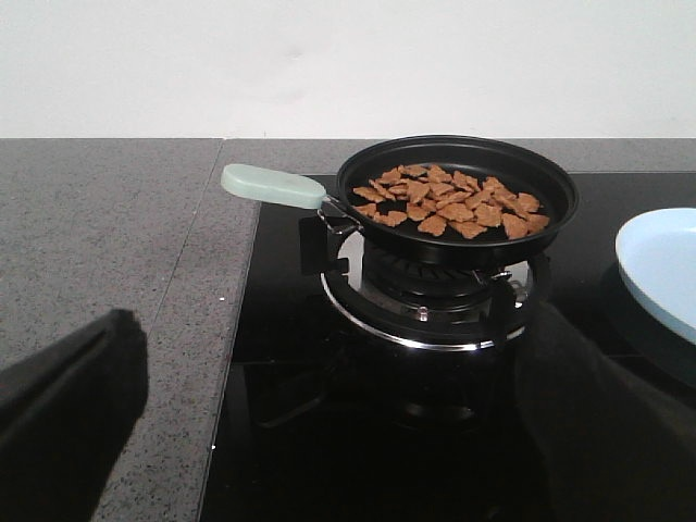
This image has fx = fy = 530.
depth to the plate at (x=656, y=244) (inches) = 17.3
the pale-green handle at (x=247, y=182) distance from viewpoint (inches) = 12.3
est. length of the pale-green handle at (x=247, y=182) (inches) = 2.5
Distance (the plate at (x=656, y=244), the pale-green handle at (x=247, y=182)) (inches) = 13.3
